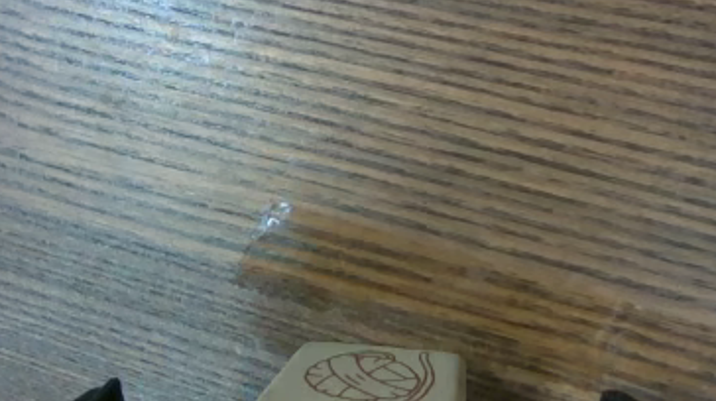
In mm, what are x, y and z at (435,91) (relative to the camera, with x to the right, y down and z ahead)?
(13, -18, 107)

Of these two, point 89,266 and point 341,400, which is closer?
point 341,400

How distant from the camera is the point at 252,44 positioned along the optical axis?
0.112 metres

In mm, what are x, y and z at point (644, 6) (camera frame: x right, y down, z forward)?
(45, -30, 99)

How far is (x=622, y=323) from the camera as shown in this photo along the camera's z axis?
0.105m

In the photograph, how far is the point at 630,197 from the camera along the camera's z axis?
0.103 m

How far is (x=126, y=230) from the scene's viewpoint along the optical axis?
0.121 meters

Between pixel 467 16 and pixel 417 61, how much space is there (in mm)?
11

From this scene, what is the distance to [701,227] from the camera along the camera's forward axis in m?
0.101

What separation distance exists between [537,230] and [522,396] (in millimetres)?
29

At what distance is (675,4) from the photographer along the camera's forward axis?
98 millimetres

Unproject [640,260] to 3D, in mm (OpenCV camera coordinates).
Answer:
(46, 10, 103)

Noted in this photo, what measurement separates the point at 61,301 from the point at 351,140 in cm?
6.7

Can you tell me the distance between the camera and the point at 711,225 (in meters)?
0.101

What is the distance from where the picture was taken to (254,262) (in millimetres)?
117

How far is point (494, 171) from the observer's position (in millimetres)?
106

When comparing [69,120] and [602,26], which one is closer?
[602,26]

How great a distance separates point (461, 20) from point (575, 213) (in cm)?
3.7

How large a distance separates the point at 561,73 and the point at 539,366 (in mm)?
49

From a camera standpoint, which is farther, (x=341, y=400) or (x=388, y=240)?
(x=388, y=240)

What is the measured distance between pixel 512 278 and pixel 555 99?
31 mm
